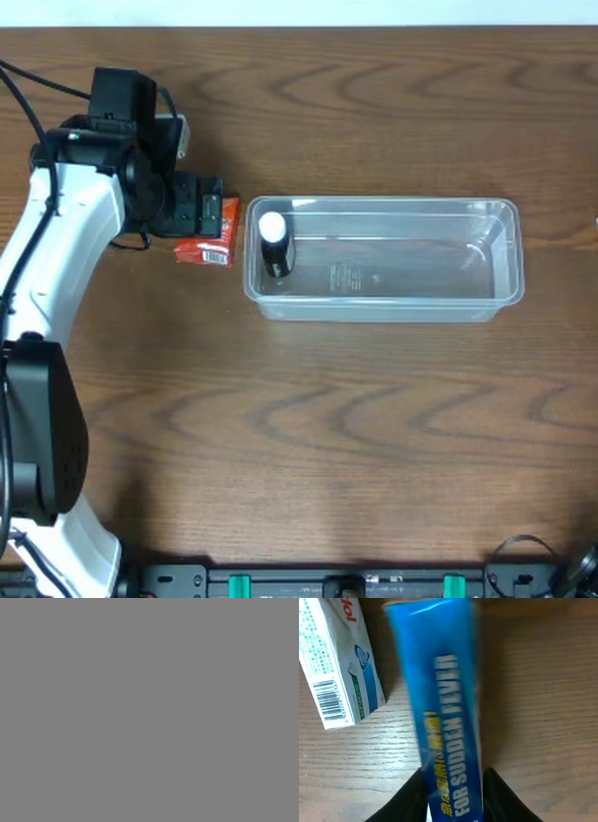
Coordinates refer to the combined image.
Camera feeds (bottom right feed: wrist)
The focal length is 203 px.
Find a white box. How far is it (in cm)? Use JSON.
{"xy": [333, 660], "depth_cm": 12.1}
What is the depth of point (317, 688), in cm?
12.6
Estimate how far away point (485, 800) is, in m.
0.08
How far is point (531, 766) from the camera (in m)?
0.19
